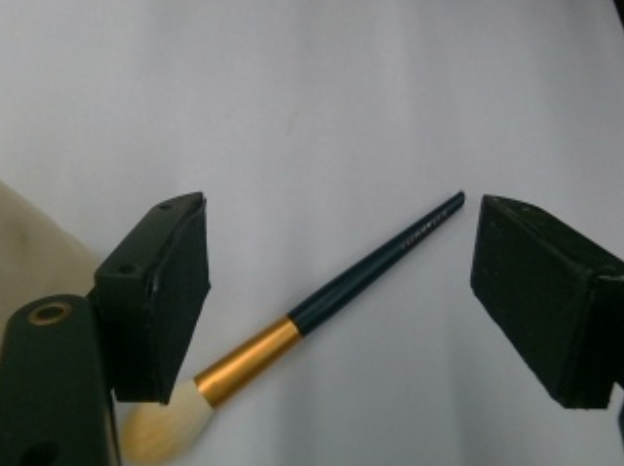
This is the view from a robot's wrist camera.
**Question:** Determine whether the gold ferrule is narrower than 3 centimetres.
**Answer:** yes

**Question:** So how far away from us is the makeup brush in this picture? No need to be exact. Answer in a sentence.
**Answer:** The makeup brush sits 17 centimetres from the camera.

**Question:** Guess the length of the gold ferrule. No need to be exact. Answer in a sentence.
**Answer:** The true length of the gold ferrule, not its pixel size, is 4 centimetres.

